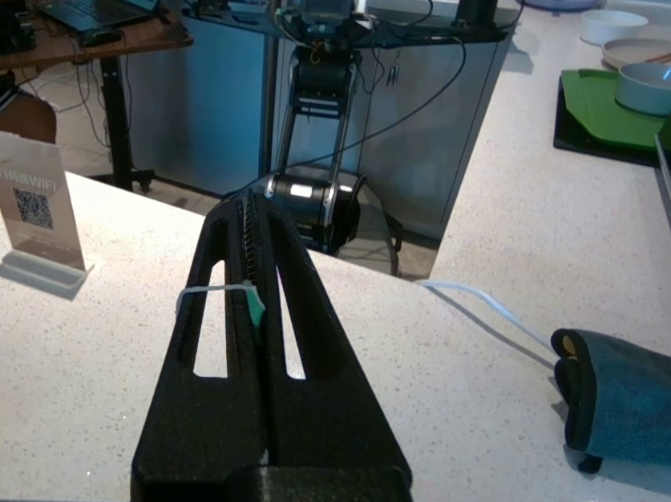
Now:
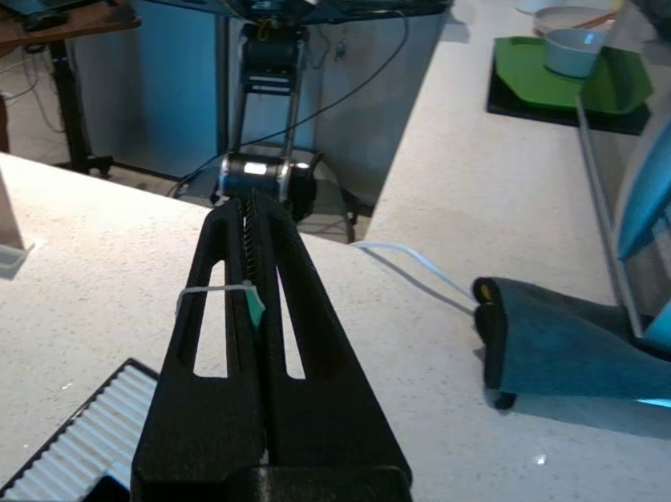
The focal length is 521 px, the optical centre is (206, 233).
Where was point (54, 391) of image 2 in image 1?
[116, 420]
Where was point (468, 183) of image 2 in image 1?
[538, 223]
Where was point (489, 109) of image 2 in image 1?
[557, 144]
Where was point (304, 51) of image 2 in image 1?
[356, 75]
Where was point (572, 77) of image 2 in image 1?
[648, 114]
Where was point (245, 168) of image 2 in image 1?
[291, 190]
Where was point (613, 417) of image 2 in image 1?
out of view
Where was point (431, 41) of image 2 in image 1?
[488, 69]
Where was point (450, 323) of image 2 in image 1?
[526, 373]
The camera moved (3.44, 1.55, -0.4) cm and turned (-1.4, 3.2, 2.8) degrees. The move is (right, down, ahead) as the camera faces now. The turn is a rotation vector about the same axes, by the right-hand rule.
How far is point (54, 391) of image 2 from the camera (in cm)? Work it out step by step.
In image 1: (116, 420)
Lens distortion: small
Without the rotation = (116, 420) rotated by (1.4, -3.2, -2.8) degrees = (96, 413)
Parallax in x = 96 - 54 = 42 px
Pixels from centre = 96 - 206 = -110 px
Depth = (focal length × move right - pixels from centre × move ahead) / parallax = (521 × 3.44 - (-110) × (-0.4)) / 42 = (1792.24 - 44) / 42 = 1748.24 / 42 = 41.6 cm
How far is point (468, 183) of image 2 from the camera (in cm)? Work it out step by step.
In image 1: (538, 223)
Lens distortion: small
Without the rotation = (538, 223) rotated by (1.4, -3.2, -2.8) degrees = (498, 196)
Parallax in x = 498 - 468 = 30 px
Pixels from centre = 498 - 206 = 292 px
Depth = (focal length × move right - pixels from centre × move ahead) / parallax = (521 × 3.44 - 292 × (-0.4)) / 30 = (1792.24 - (-116.8)) / 30 = 1909.04 / 30 = 63.6 cm
